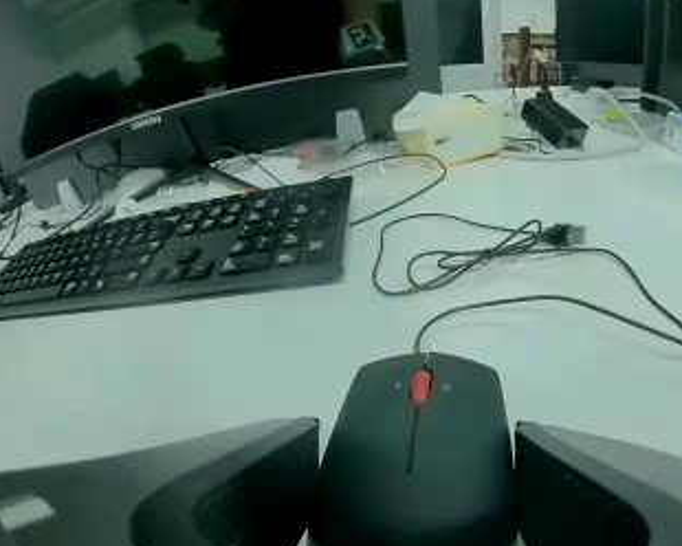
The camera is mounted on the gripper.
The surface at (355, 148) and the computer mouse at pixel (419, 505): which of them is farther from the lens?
The surface at (355, 148).
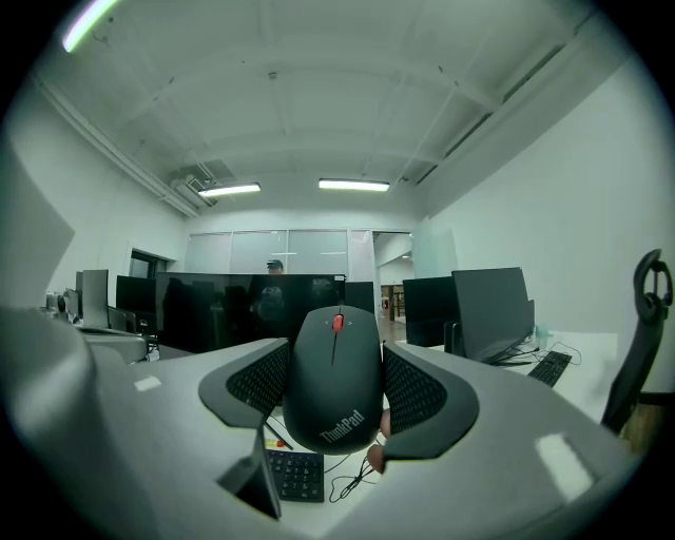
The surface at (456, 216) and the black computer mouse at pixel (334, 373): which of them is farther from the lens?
The surface at (456, 216).
